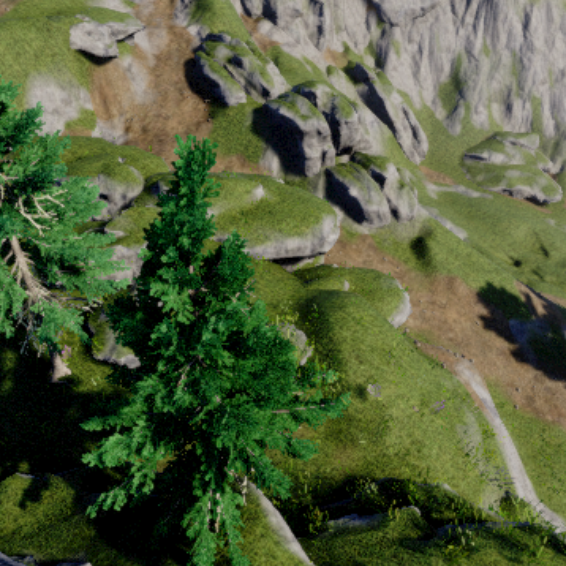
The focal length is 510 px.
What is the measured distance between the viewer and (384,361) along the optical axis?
19435mm

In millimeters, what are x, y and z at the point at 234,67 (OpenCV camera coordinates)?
(-3888, -17480, 38459)

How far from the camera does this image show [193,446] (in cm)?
1161

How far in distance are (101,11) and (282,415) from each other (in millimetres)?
36731

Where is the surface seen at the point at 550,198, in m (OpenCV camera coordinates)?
(30.44, -9.87, 56.57)

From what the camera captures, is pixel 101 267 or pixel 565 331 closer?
pixel 101 267

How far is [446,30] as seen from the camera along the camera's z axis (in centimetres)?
6070

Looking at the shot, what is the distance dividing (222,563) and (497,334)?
2687 cm

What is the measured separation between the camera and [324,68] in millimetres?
54177

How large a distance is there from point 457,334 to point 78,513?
25.2 metres

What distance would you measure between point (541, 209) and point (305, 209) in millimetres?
42599

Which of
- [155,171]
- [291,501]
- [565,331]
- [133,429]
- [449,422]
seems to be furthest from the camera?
[565,331]

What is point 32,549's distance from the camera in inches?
485

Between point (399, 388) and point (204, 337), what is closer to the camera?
point (204, 337)

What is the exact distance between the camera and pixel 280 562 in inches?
457

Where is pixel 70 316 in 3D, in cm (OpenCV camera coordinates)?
(-665, 93, 1624)

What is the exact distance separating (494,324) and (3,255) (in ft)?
94.7

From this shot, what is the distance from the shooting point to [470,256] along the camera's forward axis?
118 feet

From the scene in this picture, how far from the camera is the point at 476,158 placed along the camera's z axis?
60140mm

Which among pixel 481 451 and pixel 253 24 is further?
pixel 253 24

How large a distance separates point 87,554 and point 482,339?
2706 centimetres

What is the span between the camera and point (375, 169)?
35.6m

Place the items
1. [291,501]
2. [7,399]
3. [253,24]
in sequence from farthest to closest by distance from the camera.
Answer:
[253,24] > [7,399] > [291,501]
